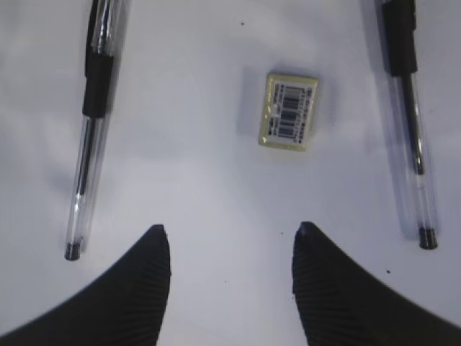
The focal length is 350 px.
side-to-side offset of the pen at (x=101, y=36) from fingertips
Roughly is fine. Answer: left by 6 cm
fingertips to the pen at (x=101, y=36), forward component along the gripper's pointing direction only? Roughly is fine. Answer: 7 cm
